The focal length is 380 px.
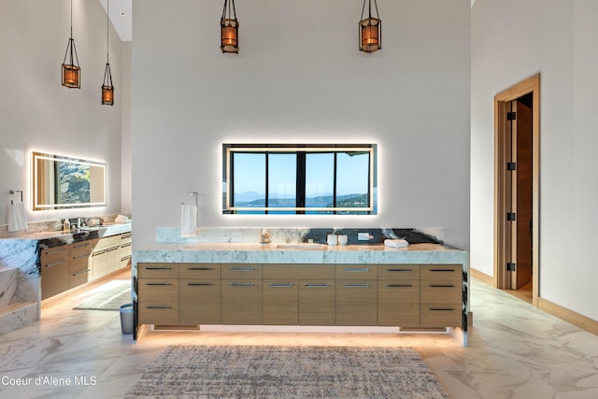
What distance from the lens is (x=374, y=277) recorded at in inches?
141

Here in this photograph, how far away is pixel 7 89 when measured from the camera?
4.71 metres

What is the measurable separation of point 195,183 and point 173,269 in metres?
1.00

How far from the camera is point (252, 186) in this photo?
4180 millimetres

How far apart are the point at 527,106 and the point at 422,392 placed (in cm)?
547

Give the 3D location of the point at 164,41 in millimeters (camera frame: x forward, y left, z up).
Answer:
(4152, 1453, 1712)

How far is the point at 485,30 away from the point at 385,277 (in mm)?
4808

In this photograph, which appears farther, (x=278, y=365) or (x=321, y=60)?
(x=321, y=60)

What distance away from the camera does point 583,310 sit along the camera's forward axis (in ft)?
13.1

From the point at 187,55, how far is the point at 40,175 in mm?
2905

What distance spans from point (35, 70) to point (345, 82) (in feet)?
14.0

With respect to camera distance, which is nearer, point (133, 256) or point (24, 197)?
point (133, 256)

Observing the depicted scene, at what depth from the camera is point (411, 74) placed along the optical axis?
4094mm

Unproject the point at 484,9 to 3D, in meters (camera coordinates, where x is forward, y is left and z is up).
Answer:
(6.17, -2.99, 3.05)

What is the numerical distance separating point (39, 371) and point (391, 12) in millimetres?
4623

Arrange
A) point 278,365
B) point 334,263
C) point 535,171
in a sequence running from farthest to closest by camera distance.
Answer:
1. point 535,171
2. point 334,263
3. point 278,365

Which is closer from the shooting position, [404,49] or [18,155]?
[404,49]

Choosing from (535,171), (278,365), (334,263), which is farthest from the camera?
(535,171)

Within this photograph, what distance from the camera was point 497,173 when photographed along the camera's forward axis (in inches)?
224

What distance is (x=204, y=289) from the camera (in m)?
3.62

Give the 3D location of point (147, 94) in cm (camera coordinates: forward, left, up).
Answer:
(417, 165, 114)

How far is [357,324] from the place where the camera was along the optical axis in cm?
358

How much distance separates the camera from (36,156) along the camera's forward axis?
520 centimetres
